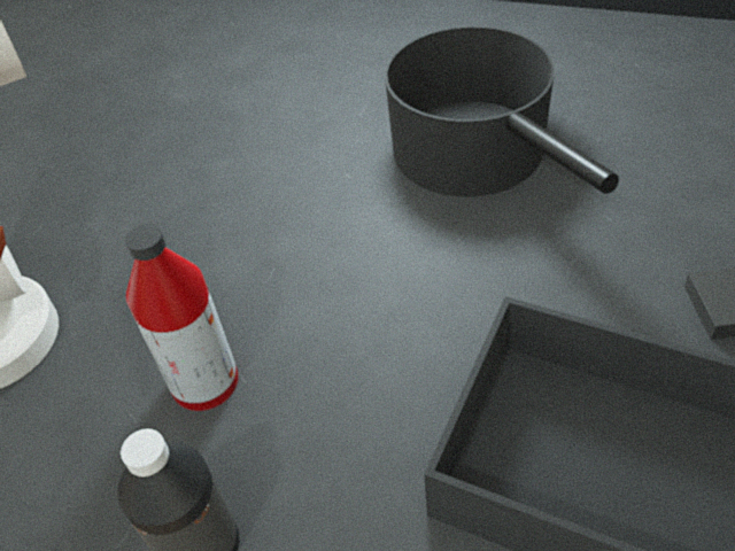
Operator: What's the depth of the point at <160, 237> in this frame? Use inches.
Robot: 25 inches.
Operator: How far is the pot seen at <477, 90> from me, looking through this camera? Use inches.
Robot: 41 inches.
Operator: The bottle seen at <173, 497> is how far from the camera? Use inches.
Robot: 22 inches.
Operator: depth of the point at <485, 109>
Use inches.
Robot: 41 inches.
